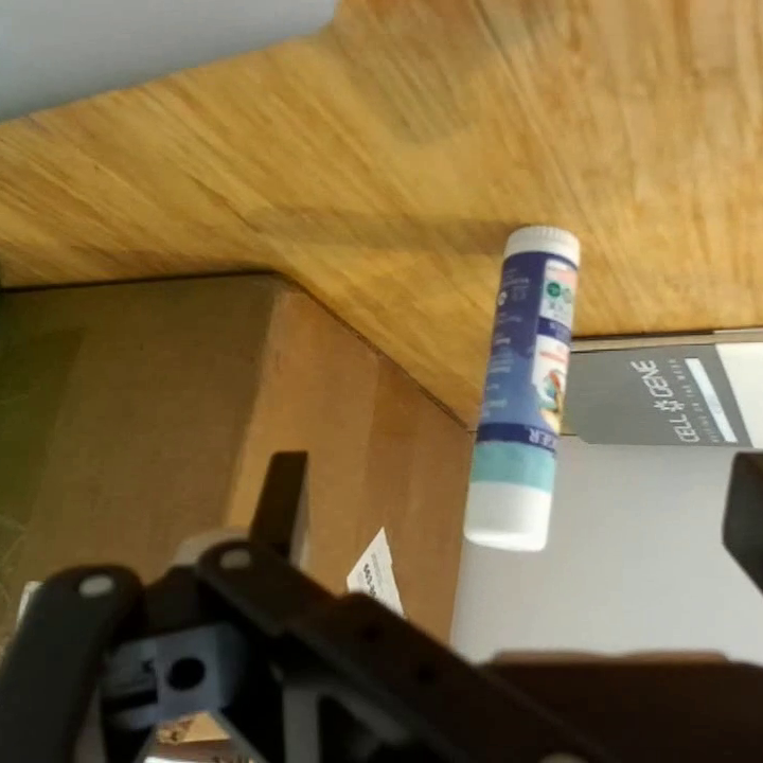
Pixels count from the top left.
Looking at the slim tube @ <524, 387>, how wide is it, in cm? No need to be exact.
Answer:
2
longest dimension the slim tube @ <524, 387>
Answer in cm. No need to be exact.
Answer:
9
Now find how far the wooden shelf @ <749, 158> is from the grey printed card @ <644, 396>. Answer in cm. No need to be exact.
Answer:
16
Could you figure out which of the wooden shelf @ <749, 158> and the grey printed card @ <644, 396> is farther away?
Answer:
grey printed card
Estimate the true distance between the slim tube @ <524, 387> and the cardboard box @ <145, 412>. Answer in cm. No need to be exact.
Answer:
15
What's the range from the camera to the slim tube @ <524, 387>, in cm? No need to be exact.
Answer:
21
